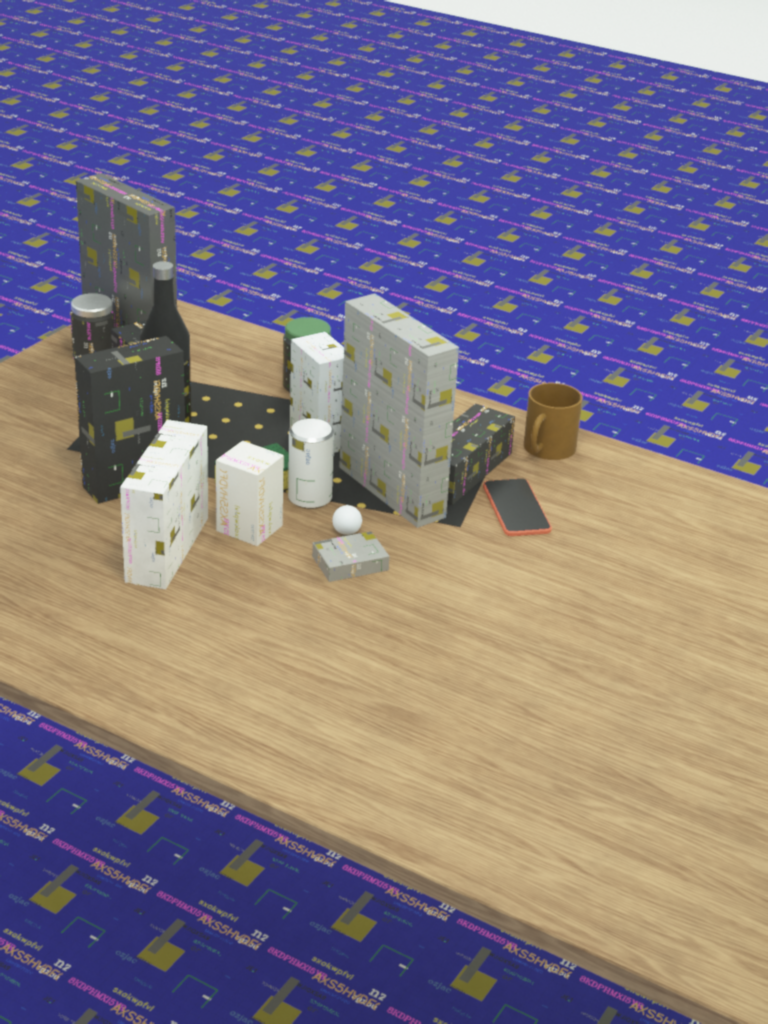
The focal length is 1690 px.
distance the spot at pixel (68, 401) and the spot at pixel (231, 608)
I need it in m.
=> 0.65 m
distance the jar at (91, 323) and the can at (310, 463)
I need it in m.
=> 0.57 m
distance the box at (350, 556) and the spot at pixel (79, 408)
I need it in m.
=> 0.46 m
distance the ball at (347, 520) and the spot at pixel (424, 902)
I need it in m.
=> 0.79 m
